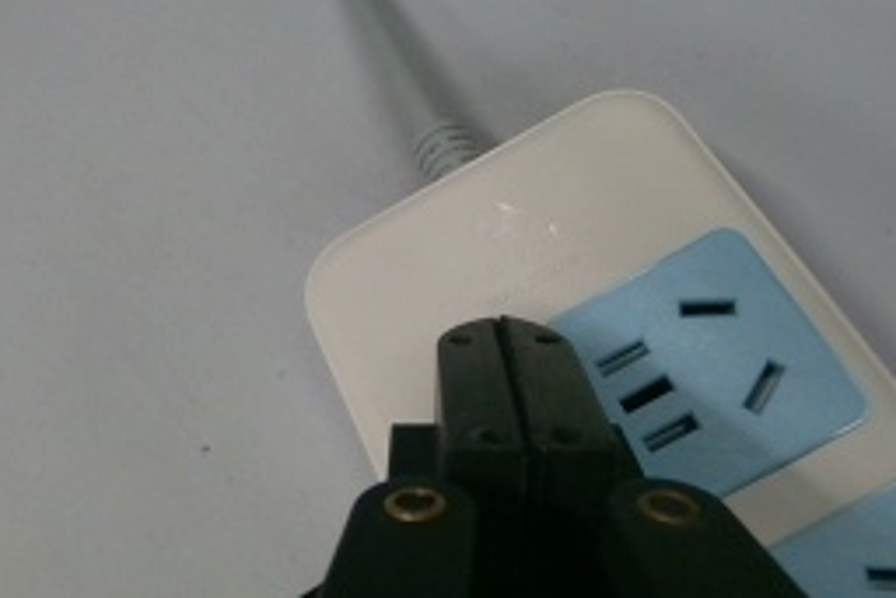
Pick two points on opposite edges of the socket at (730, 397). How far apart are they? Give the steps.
Physical size ≈ 3.2 cm
Edges: (651, 271), (774, 466)
Apparent size = sqrt((774 - 651)^2 + (466 - 271)^2) = 231 px
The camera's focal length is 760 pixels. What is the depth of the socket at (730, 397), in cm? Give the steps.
Depth = focal length * physical size / apparent size = 760 * 3.2 / 231 = 10.5 cm
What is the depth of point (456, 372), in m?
0.087
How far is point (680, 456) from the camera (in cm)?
10.4
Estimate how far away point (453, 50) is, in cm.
17.4
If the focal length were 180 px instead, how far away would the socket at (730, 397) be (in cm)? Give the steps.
Depth = focal length * physical size / apparent size = 180 * 3.2 / 231 = 2.5 cm
